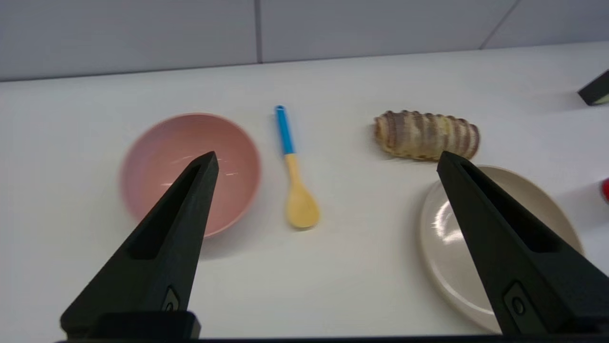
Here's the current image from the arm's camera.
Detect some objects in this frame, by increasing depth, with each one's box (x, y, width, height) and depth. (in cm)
1. pink bowl: [121, 113, 140, 124], 35.7 cm
2. beige plate: [419, 166, 164, 167], 38.1 cm
3. yellow spoon: [275, 106, 45, 123], 40.1 cm
4. brown striped corn cob: [375, 111, 105, 50], 42.8 cm

